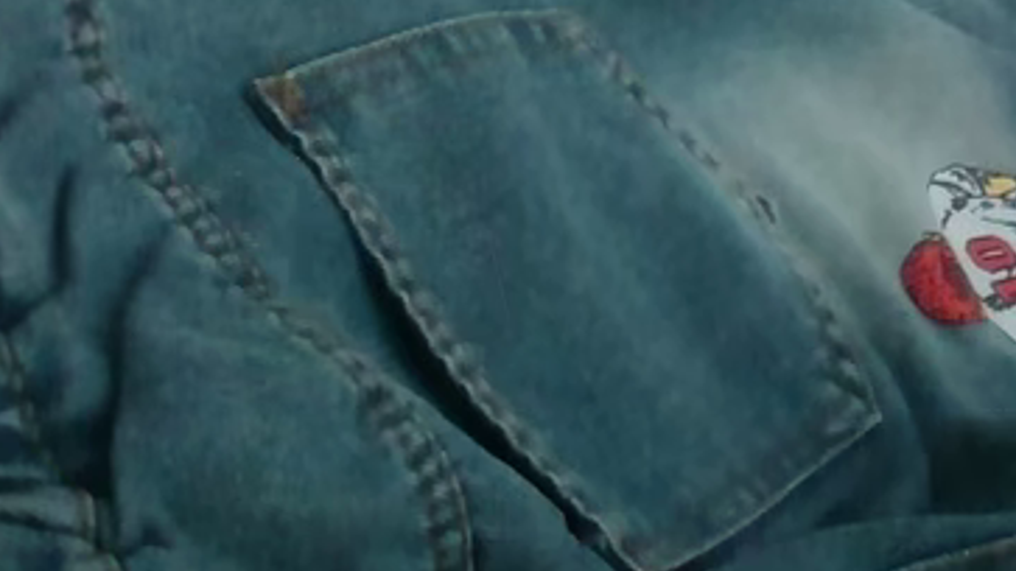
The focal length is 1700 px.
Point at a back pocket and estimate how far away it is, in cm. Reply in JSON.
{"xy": [611, 300], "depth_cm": 34.5}
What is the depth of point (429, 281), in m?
0.322
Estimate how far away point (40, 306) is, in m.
0.255
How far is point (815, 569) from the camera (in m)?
0.294
